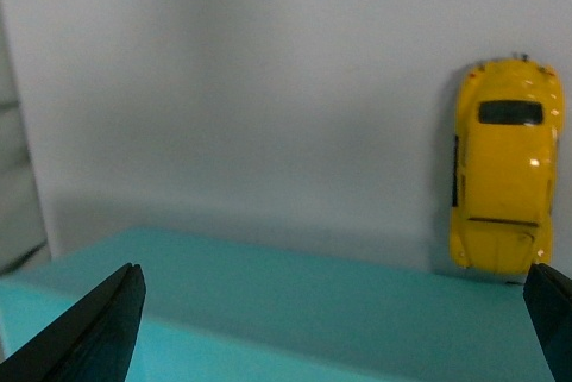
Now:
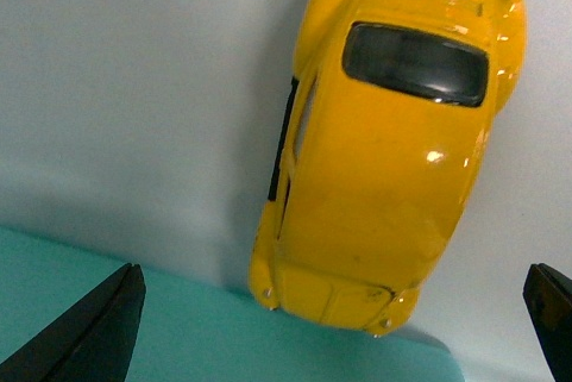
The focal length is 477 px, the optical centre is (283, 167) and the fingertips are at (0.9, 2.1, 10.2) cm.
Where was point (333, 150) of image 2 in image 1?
[481, 155]
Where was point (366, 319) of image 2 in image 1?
[522, 257]
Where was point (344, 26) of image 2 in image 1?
[475, 105]
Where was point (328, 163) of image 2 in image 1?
[480, 162]
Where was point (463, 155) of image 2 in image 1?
[542, 146]
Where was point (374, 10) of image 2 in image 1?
[487, 95]
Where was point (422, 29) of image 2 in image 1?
[511, 99]
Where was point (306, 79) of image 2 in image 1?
[462, 132]
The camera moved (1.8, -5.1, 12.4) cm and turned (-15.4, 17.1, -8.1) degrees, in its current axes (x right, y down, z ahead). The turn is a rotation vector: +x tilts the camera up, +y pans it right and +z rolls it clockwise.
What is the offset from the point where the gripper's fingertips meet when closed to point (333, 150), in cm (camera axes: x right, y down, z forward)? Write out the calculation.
Match in image 1: (481, 155)
Lens distortion: small
Without the rotation = (481, 155) rotated by (15.4, -17.1, 8.1) degrees = (341, 46)
Shift in y = 46 - 150 = -104 px
Pixels from centre = 46 - 167 = -121 px
Depth = (focal length * move down - pixels from centre * move ahead) / shift = (477 * (-5.1) - (-121) * 12.4) / (-104) = (-2432.7 - (-1500.4)) / (-104) = -932.3 / (-104) = 9.0 cm
Right of the camera = (x - centre x) * depth / focal length = (333 - 283) * 9.0 / 477 = 0.9 cm
Down from the camera = (y - centre y) * depth / focal length = (150 - 167) * 9.0 / 477 = -0.3 cm
From the fingertips = (right, down, depth) - fingertips = (0.9, -0.3, 9.0) - (0.9, 2.1, 10.2) = (0.0, -2.4, -1.2) cm
Is that point where the fingertips would close? no
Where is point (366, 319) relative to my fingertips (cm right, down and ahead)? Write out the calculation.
Match in image 1: (522, 257)
Lens distortion: small
Without the rotation = (522, 257) rotated by (15.4, -17.1, 8.1) degrees = (355, 145)
Shift in y = 145 - 319 = -174 px
Pixels from centre = 145 - 167 = -22 px
Depth = (focal length * move down - pixels from centre * move ahead) / shift = (477 * (-5.1) - (-22) * 12.4) / (-174) = (-2432.7 - (-272.8)) / (-174) = -2159.9 / (-174) = 12.4 cm
Right of the camera = (x - centre x) * depth / focal length = (366 - 283) * 12.4 / 477 = 2.2 cm
Down from the camera = (y - centre y) * depth / focal length = (319 - 167) * 12.4 / 477 = 4.0 cm
From the fingertips = (right, down, depth) - fingertips = (2.2, 4.0, 12.4) - (0.9, 2.1, 10.2) = (1.3, 1.9, 2.2) cm
Is that point where the fingertips would close? no
